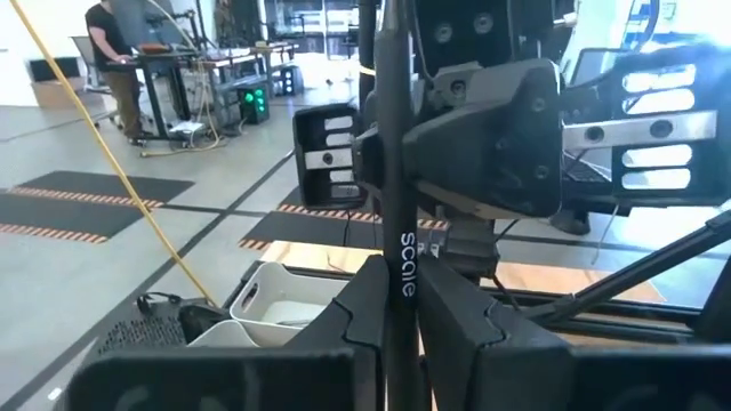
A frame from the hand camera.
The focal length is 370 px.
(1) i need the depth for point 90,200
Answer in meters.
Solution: 2.95 metres
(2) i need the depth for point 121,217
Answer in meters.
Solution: 2.72 metres
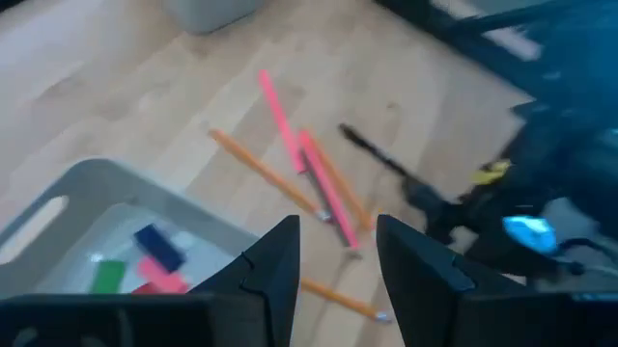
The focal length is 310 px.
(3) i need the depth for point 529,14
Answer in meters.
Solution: 0.50 metres
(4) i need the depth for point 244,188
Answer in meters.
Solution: 0.35 metres
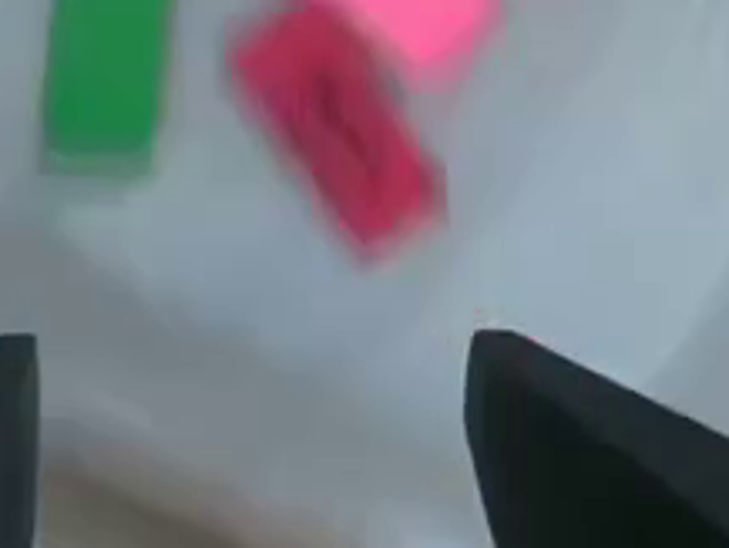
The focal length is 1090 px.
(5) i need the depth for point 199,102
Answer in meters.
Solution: 0.20 metres
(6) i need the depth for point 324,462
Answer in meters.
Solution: 0.22 metres
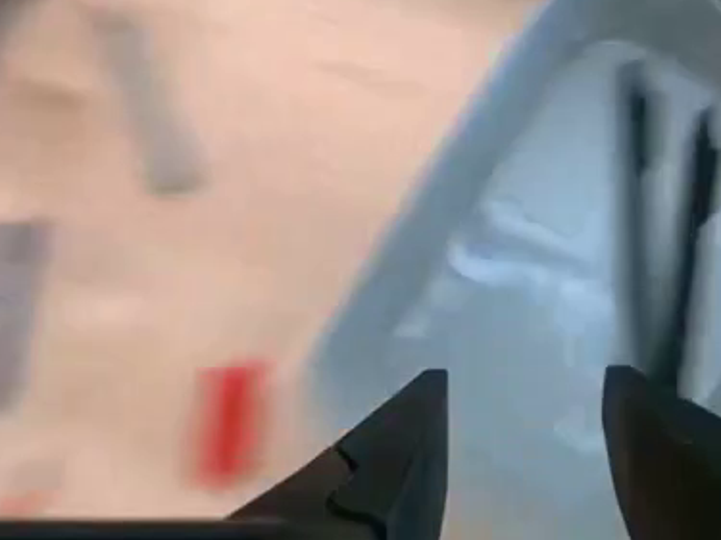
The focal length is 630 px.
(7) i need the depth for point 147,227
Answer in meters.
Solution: 0.29 metres
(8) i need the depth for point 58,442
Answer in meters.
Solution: 0.29 metres
